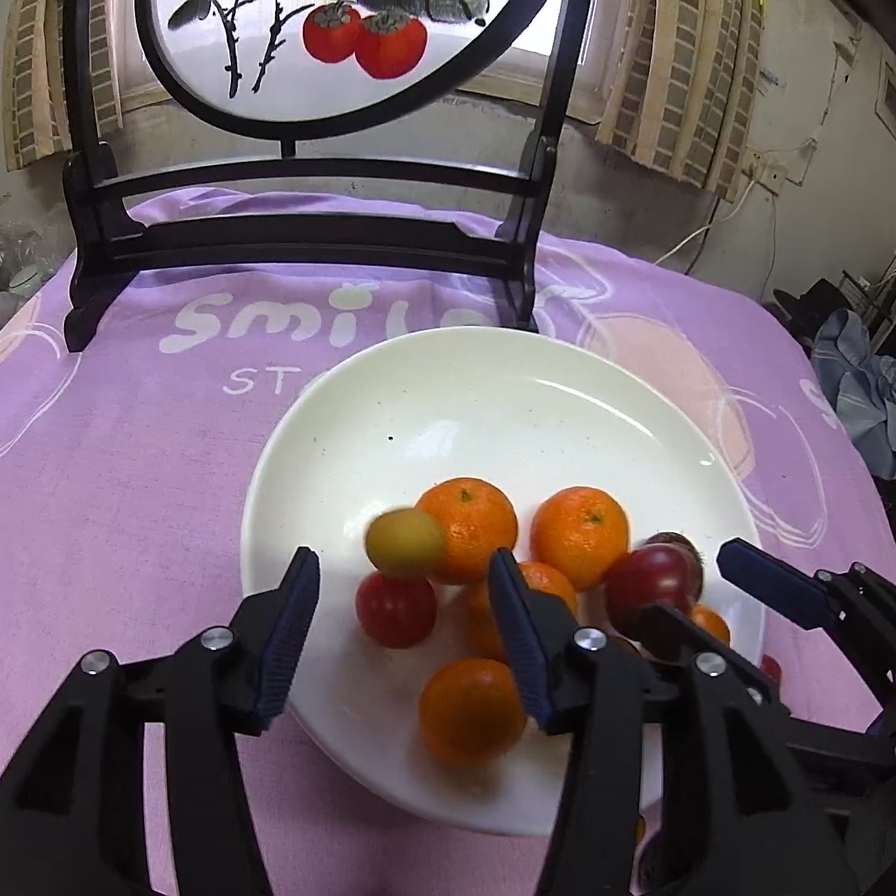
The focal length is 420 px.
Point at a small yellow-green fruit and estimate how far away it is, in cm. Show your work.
Position in the image: (406, 541)
Endpoints: (364, 544), (445, 541)
Apparent span = sqrt((445 - 364)^2 + (544 - 541)^2) = 81 px
Physical span: about 2.7 cm
Distance = focal length * physical span / apparent span = 420 * 2.7 / 81 = 14.0 cm
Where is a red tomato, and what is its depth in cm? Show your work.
Position in the image: (395, 610)
Endpoints: (354, 607), (436, 617)
Apparent span = sqrt((436 - 354)^2 + (617 - 607)^2) = 83 px
Physical span: about 2.9 cm
Distance = focal length * physical span / apparent span = 420 * 2.9 / 83 = 14.7 cm
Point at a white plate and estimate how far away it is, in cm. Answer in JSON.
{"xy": [478, 413], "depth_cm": 23.2}
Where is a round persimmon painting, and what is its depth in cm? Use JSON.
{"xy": [299, 227], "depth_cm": 27.4}
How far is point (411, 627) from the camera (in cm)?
14.1
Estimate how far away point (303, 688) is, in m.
0.122
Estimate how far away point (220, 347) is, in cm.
24.9
